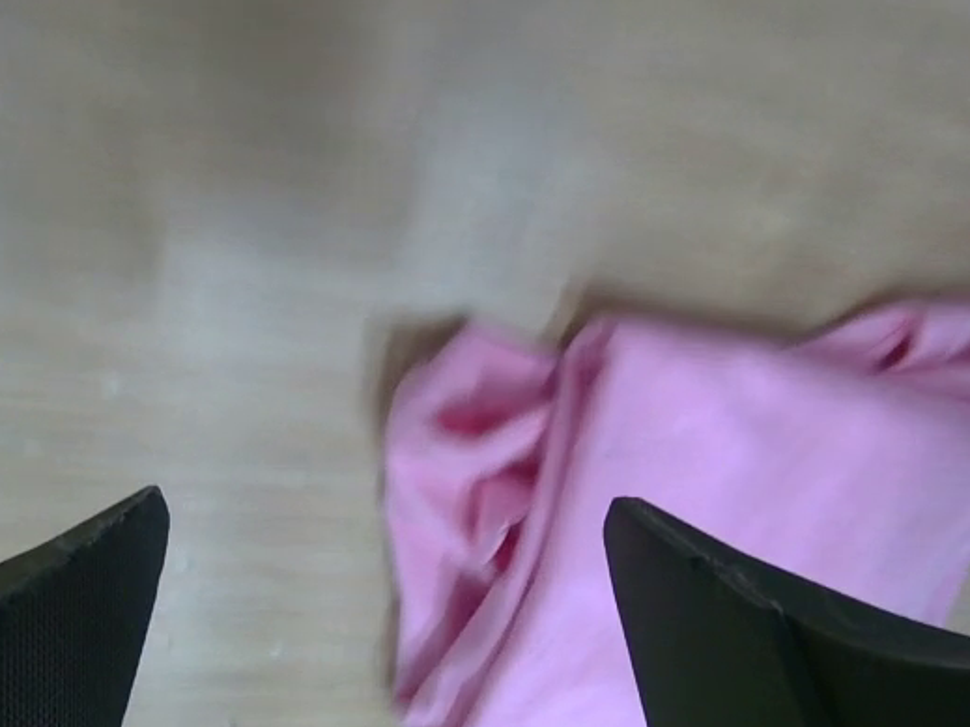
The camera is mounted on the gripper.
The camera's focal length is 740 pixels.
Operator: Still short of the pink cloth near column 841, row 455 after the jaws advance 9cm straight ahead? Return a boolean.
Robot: false
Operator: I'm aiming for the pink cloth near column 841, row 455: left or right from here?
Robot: right
